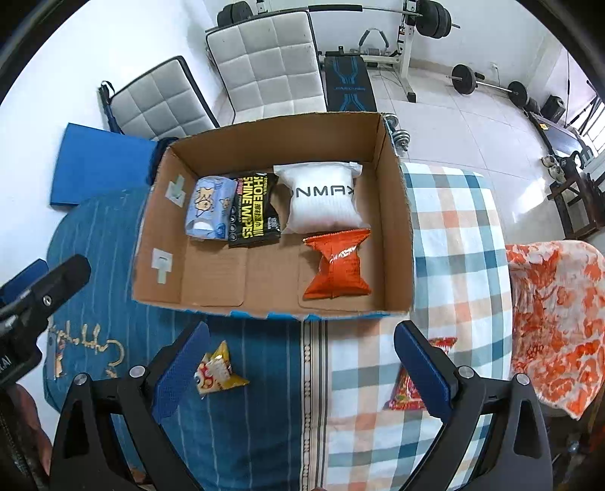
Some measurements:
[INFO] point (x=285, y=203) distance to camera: 13 in
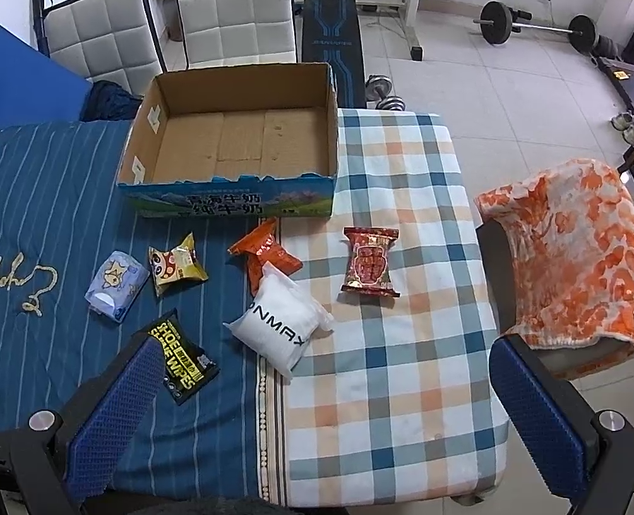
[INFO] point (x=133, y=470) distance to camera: 17 in
